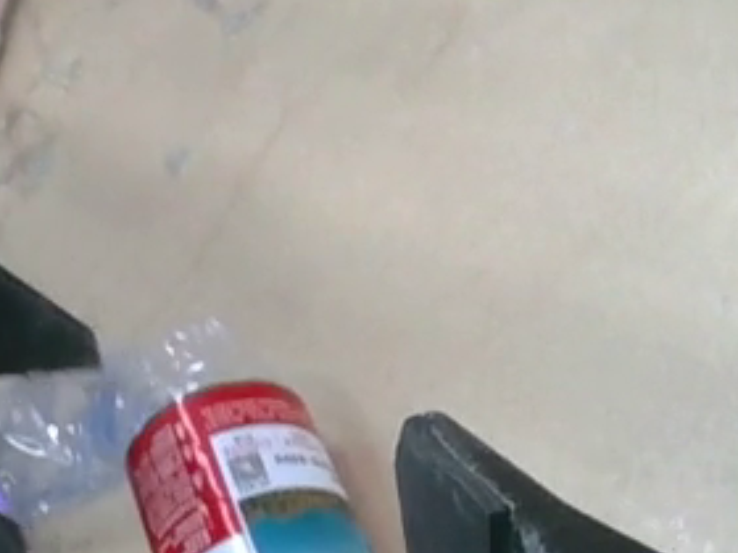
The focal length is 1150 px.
For this image, is the spot at (114,96) less than 1200 mm away from the camera? Yes or no?
Answer:
yes
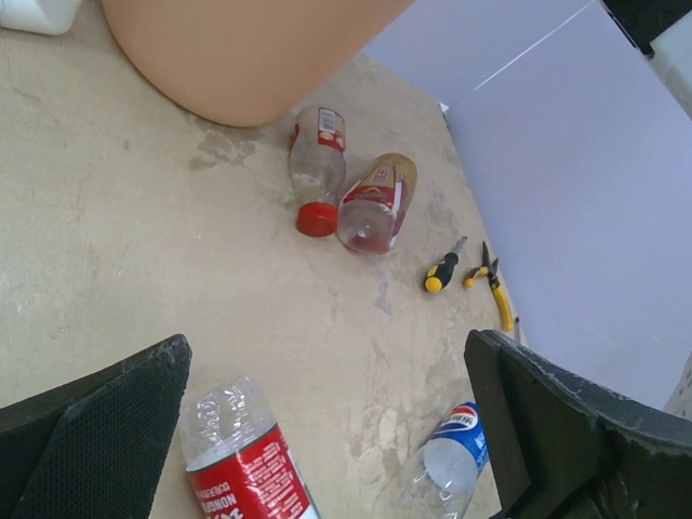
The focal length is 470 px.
For this image, is the spot at (586,220) less than 320 mm away from the camera? Yes or no?
Answer:
no
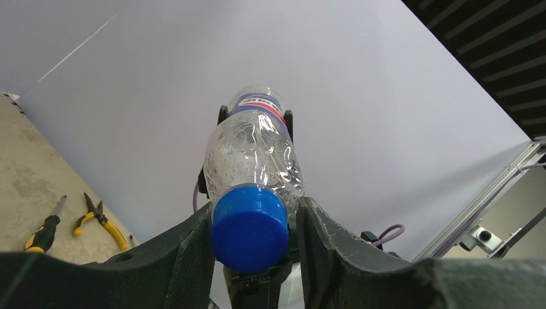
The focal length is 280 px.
For this image, is the spot at (317,257) less than 200 mm away from the camera? Yes or no?
Answer:
yes
